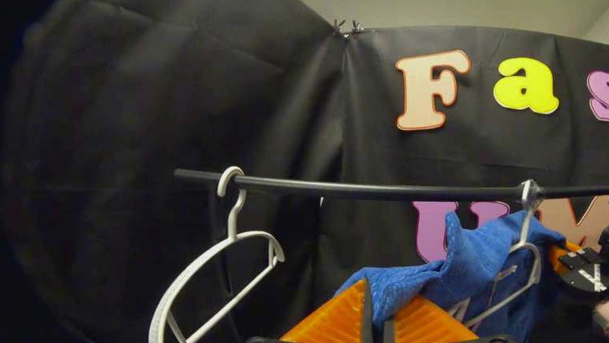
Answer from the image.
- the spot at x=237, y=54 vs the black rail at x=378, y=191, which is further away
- The spot at x=237, y=54
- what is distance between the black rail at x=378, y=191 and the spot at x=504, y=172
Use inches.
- 23.3 inches
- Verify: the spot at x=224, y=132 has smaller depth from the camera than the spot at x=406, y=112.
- Yes
